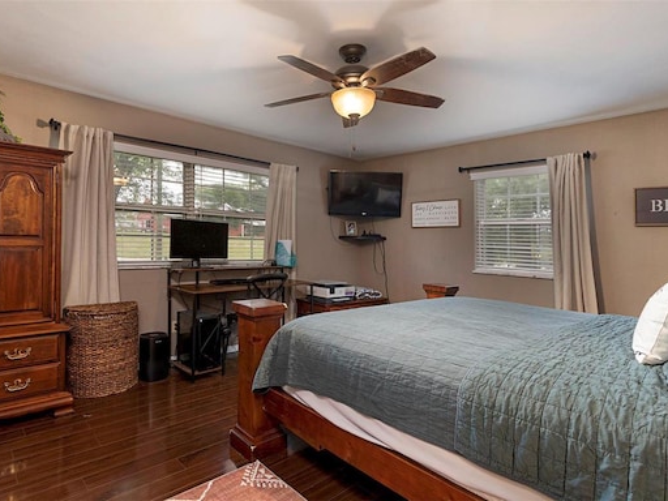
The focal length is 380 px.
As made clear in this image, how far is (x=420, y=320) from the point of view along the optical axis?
2.19 metres

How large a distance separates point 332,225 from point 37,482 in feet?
13.0

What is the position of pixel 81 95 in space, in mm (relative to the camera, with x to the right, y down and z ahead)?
(-2125, -1299, 3143)

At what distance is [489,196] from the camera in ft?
14.5

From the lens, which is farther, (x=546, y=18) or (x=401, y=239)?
(x=401, y=239)

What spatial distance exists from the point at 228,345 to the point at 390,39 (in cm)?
328

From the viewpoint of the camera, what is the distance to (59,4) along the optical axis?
6.45ft

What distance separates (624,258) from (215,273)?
3.93 m

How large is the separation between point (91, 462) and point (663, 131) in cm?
485

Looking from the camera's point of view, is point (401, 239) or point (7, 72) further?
point (401, 239)

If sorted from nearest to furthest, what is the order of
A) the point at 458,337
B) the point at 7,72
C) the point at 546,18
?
1. the point at 458,337
2. the point at 546,18
3. the point at 7,72

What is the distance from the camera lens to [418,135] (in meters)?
4.29

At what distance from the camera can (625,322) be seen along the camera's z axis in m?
2.24

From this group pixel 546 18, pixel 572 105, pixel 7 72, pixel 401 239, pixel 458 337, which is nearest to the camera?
pixel 458 337

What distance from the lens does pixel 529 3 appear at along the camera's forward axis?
2.00 m

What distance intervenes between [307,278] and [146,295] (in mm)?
1987

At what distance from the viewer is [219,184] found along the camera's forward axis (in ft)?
13.3

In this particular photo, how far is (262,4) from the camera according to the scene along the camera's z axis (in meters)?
1.97

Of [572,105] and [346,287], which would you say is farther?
[346,287]

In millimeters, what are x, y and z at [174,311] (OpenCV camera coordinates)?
(-1579, 598, 3719)

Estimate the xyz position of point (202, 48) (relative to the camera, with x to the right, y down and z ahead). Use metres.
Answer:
(-0.84, -1.29, 2.41)

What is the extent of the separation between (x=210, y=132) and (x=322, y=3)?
2.36m

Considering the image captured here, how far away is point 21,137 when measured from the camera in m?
2.88
